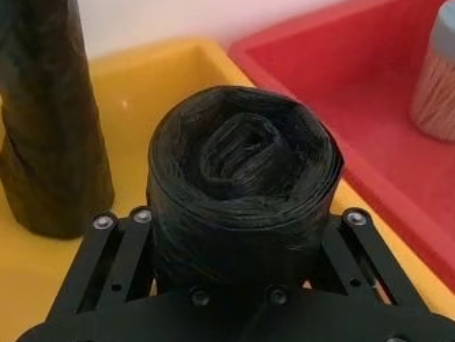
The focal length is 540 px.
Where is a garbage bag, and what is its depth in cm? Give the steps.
Location: (244, 162)
Edges: (241, 88), (248, 284)
Size in the image = sqrt((248 - 241)^2 + (284 - 88)^2) = 196 px
Real size: about 4.9 cm
Depth = focal length * real size / size in the image = 540 * 4.9 / 196 = 13.5 cm
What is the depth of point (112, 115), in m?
0.31
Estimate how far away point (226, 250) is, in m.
0.12
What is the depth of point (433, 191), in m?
0.33
